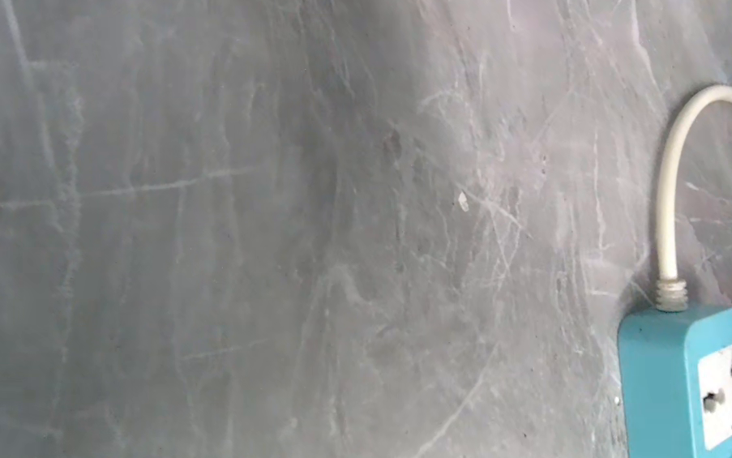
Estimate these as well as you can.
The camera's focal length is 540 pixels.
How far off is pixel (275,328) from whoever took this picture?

15.1 centimetres

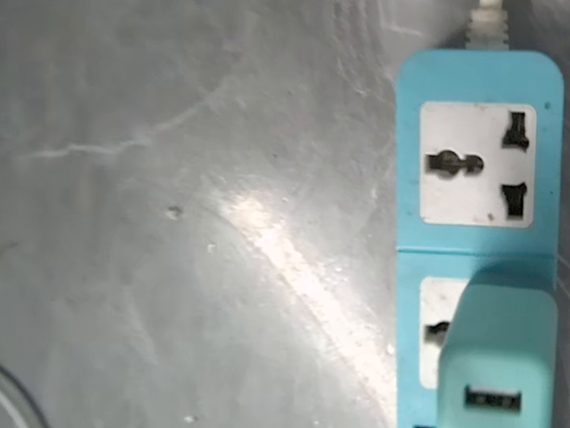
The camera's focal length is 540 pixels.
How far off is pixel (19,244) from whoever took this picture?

24.5 centimetres

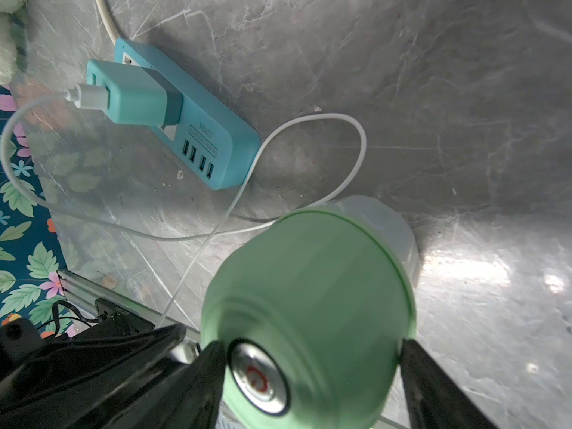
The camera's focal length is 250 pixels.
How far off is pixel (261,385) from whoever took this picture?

9.2 centimetres

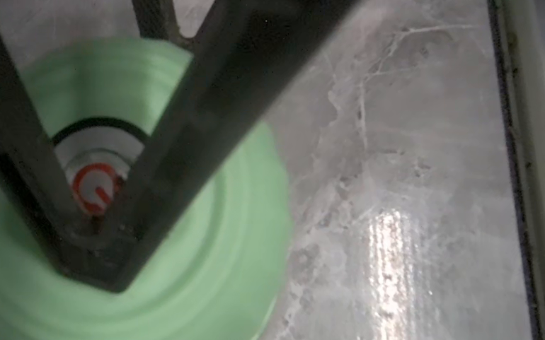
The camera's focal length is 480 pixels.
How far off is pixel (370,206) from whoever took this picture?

21.9 centimetres

